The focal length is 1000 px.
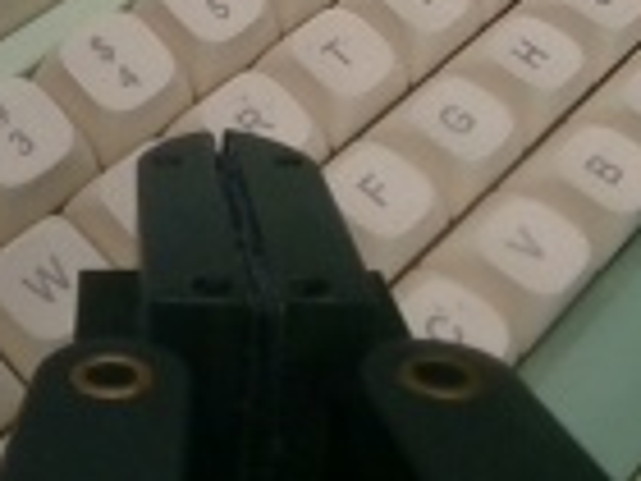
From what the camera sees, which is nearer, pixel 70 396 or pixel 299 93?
pixel 70 396

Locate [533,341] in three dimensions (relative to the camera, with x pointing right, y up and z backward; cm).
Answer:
(2.7, -1.3, -13.9)

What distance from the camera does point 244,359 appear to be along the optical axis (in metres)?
0.078

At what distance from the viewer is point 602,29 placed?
166 millimetres

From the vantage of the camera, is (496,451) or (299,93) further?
(299,93)

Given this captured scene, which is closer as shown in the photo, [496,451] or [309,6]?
[496,451]

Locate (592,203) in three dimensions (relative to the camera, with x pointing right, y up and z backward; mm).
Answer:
(37, 5, -148)

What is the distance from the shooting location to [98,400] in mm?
67

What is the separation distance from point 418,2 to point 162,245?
0.297 feet

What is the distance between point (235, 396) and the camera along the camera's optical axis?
7.8 cm

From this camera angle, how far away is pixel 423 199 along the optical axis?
14.2 cm

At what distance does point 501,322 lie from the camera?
135 millimetres

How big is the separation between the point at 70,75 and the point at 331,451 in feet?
0.246

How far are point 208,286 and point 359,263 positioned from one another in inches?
0.49

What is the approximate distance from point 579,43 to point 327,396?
107mm

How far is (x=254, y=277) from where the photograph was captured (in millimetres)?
80

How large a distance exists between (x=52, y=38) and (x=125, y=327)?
7.4 centimetres

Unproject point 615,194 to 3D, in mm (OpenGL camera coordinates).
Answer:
(40, 7, -150)

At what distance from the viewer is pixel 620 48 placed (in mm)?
169

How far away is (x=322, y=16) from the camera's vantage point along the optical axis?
0.153 meters
